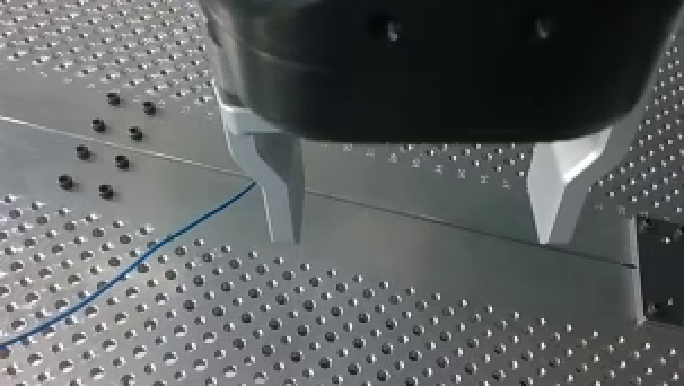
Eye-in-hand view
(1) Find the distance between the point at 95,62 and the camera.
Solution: ~0.601 m
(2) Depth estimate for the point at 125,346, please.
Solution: ~0.454 m
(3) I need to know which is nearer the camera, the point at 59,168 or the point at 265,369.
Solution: The point at 265,369
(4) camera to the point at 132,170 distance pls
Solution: ~0.537 m
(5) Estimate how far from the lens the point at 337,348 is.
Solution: ~0.470 m
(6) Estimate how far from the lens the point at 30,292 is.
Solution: ~0.468 m
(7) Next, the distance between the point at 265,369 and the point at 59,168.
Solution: ~0.224 m
